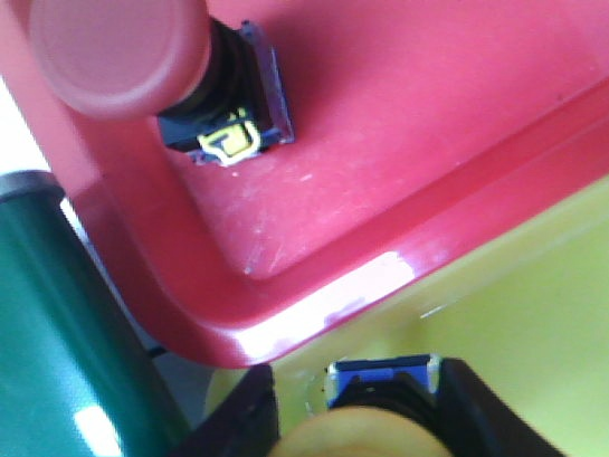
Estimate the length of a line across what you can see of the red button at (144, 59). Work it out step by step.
True size ≈ 3.5 cm
Endpoints: (37, 59), (207, 59)
Size in the image = 207 - 37 = 170 px
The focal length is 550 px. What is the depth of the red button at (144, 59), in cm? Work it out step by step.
Distance from the camera = focal length * true size / size in the image = 550 * 3.5 / 170 = 11.3 cm
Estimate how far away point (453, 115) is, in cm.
17.6
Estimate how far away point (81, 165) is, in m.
0.17
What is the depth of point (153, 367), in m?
0.14
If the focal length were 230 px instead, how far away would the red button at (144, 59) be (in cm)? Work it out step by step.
Distance from the camera = focal length * true size / size in the image = 230 * 3.5 / 170 = 4.7 cm
